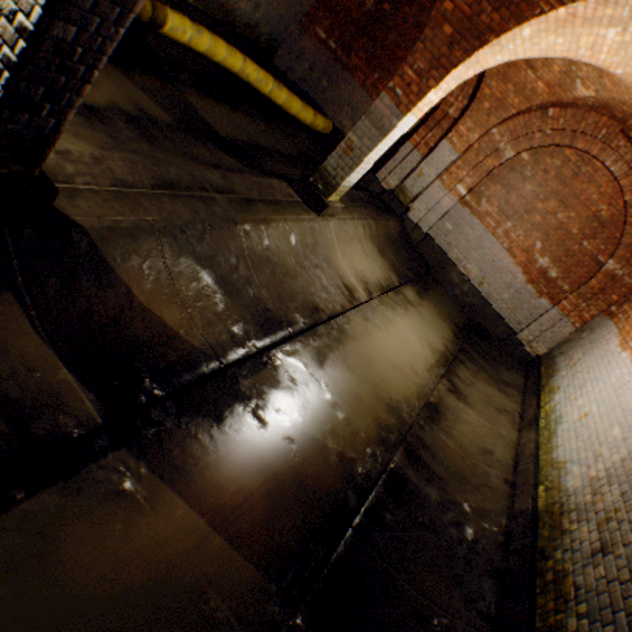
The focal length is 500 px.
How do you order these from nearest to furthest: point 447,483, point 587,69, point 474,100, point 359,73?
point 447,483, point 587,69, point 474,100, point 359,73

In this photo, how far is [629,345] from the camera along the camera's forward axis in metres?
7.27

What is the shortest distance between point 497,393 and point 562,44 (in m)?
5.28

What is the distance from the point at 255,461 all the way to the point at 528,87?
901 cm

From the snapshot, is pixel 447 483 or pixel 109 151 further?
pixel 447 483

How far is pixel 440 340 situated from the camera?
29.7 ft

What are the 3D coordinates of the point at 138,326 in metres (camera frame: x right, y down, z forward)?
(-1.30, 0.09, 3.79)

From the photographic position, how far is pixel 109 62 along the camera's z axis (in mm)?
7045

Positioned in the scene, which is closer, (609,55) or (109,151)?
(109,151)

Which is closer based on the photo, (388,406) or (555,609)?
(555,609)

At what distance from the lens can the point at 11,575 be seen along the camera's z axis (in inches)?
94.6

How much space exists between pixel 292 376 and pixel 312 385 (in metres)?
0.27

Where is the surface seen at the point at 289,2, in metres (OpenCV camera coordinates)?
(-0.54, -6.93, 11.16)

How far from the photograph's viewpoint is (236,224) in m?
5.32

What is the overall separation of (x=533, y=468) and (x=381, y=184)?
770 cm

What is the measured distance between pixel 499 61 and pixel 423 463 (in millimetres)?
5299

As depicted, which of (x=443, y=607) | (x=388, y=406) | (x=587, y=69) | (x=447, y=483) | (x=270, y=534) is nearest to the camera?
(x=270, y=534)

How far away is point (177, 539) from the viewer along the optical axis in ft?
10.0

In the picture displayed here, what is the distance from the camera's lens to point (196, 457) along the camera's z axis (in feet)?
11.7

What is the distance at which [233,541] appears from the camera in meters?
3.31

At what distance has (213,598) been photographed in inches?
117

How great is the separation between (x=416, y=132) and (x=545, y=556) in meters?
9.43

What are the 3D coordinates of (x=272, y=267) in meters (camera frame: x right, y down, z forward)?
(-0.48, -0.55, 5.78)
